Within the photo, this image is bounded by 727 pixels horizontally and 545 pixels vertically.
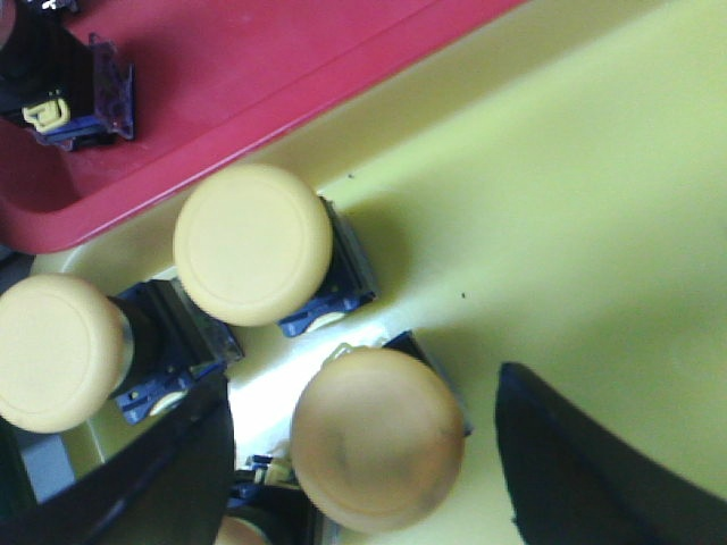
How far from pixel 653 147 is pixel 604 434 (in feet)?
0.454

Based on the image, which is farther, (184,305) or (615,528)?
(184,305)

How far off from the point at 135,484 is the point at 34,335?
0.081 meters

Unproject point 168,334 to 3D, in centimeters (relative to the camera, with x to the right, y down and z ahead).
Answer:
(-5.8, 2.3, 17.1)

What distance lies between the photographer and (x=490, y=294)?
194 millimetres

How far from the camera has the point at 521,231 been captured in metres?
0.195

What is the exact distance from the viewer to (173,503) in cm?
8.2

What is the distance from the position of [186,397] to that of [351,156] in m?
0.127

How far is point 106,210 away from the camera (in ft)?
0.629

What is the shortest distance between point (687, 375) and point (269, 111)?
0.160 m

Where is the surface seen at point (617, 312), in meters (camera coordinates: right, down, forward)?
(0.085, 0.018, 0.186)

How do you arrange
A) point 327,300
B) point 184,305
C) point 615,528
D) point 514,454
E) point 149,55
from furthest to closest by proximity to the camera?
point 149,55
point 184,305
point 327,300
point 514,454
point 615,528

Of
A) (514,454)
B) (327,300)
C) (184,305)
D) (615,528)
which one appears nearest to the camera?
(615,528)

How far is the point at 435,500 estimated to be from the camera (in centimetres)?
11.8

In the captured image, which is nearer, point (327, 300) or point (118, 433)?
point (327, 300)

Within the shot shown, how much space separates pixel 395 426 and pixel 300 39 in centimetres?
16.0

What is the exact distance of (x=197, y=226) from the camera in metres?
0.134

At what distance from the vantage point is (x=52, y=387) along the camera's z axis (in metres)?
0.136

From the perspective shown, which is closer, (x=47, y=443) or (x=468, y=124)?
(x=47, y=443)

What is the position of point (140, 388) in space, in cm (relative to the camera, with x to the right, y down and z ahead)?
(-6.6, 3.9, 17.0)

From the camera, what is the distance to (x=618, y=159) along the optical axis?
0.193 metres

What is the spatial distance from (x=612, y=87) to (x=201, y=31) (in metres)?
0.158

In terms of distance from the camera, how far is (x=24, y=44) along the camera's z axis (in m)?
0.173
